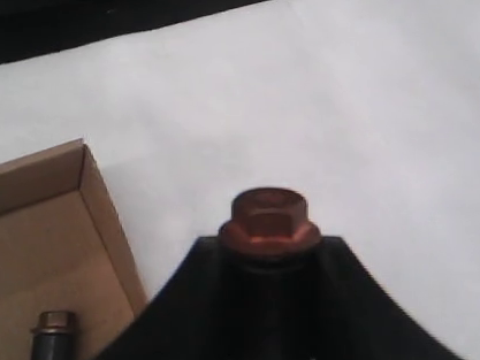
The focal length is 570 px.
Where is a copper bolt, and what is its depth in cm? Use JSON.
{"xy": [268, 227], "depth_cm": 10.7}
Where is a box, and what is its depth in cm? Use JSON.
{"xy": [13, 240], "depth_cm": 26.1}
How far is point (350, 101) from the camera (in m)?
0.364
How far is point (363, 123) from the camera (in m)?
0.361
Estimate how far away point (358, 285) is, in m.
0.093
